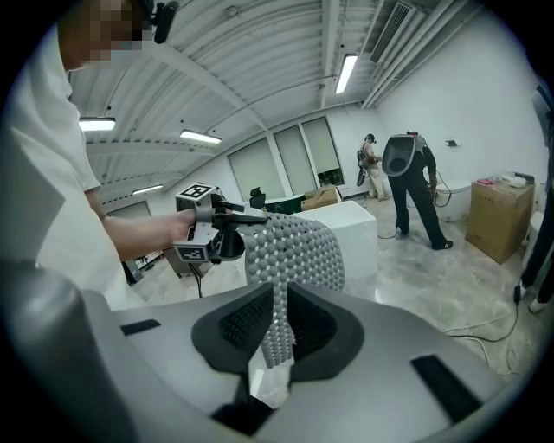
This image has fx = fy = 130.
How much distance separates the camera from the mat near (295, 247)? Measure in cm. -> 29 cm
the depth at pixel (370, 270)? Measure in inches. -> 41 in
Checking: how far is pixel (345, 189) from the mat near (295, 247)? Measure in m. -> 3.90 m
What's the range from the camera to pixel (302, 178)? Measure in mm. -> 3884 mm
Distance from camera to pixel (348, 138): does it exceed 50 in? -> yes
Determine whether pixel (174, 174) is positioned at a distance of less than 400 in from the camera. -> yes
